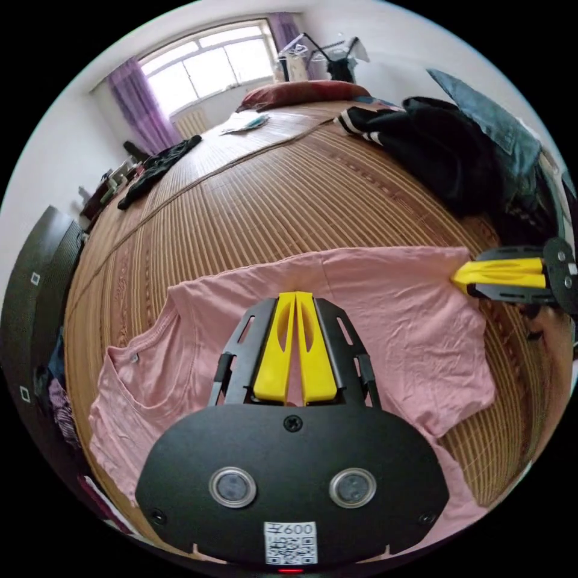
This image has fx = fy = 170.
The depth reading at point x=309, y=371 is 73 mm.
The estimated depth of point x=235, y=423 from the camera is 45 mm.
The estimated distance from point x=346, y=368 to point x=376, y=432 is 33 mm.
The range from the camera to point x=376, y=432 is 41 mm.
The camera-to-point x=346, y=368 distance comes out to 72 mm.
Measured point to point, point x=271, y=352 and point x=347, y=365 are 38 mm apart.
